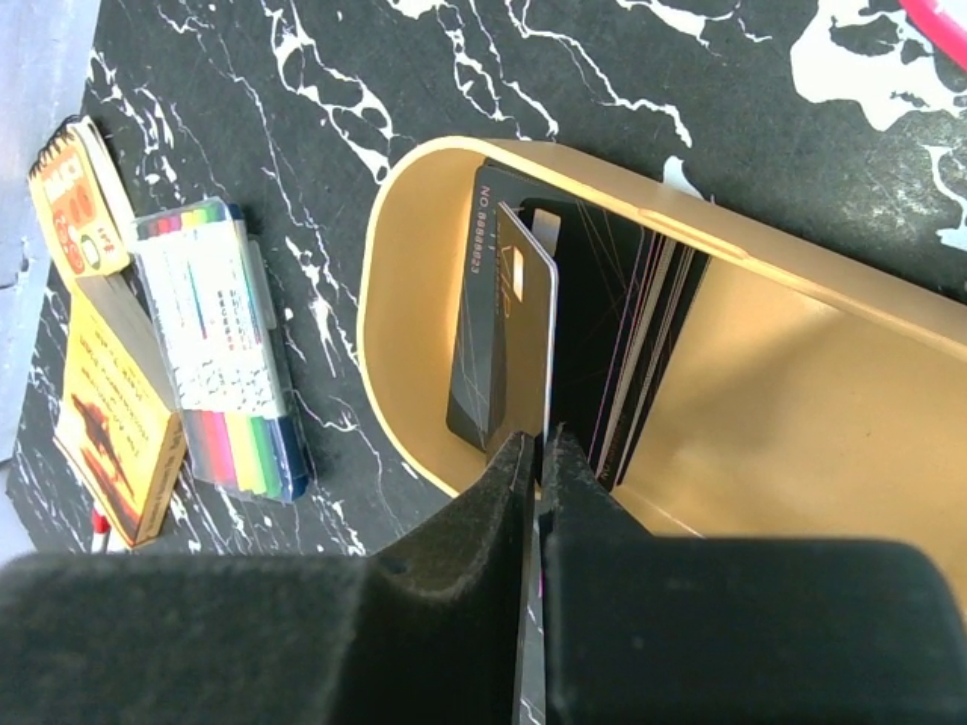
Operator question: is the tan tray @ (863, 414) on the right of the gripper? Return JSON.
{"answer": true}
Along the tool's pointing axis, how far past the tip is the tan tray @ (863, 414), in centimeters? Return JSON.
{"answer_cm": 1.1}
